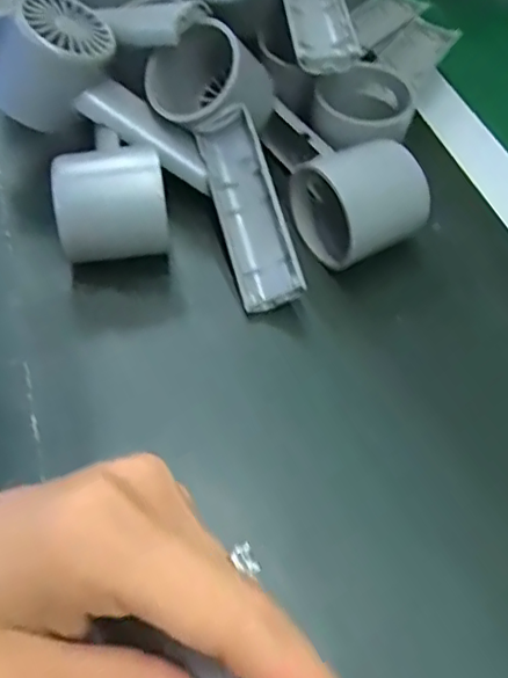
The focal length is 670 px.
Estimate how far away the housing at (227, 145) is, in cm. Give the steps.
Edges: (181, 34), (302, 295)
Real span ≈ 15.3 cm
Span in pixels = √((302 - 181)² + (295 - 34)²) = 288 px
Depth = focal length · real span / span in pixels = 670 · 15.3 / 288 = 35.6 cm
